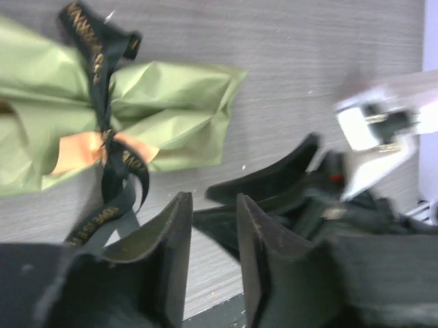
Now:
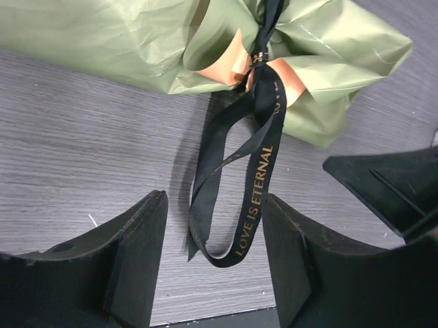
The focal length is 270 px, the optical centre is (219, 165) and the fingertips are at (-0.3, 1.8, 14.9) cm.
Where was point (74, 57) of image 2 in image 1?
out of view
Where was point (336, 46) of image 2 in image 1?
[173, 98]
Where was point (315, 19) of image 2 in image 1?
[144, 85]
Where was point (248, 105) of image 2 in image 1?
[114, 172]
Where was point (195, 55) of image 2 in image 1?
[43, 162]
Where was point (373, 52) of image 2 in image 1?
[206, 91]
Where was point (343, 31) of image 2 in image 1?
[171, 86]
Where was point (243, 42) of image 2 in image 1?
[87, 128]
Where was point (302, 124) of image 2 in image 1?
[180, 161]
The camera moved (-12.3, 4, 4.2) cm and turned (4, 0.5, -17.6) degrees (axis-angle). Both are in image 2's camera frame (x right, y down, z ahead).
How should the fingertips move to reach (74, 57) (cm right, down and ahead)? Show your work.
Match in image 1: out of view, so can't triangulate
Depth ≈ 15.0 cm
Right of the camera ≈ -8.2 cm
Down from the camera ≈ -6.1 cm
Offset = (right, down, depth) - fingertips = (-8.2, -6.1, 15.0) - (-0.3, 1.8, 14.9) = (-7.9, -7.9, 0.1) cm
Would closing now pinch that exact spot? no
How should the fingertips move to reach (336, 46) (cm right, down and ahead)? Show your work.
Match in image 1: (173, 98)
Lens distortion: small
Without the rotation = (173, 98) rotated by (-4, -0.5, 17.6) degrees = (191, 106)
Shift in x = 191 - 336 = -145 px
Pixels from centre = 191 - 219 = -28 px
Depth = (focal length · move right - pixels from centre · move ahead) / shift = (270 · (-12.3) - (-28) · 4.2) / (-145) = (-3321 - (-117.6)) / (-145) = -3203.4 / (-145) = 22.1 cm
Right of the camera ≈ 9.7 cm
Down from the camera ≈ -9.9 cm
Offset = (right, down, depth) - fingertips = (9.7, -9.9, 22.1) - (-0.3, 1.8, 14.9) = (10.0, -11.7, 7.2) cm
Would closing now pinch that exact spot? no
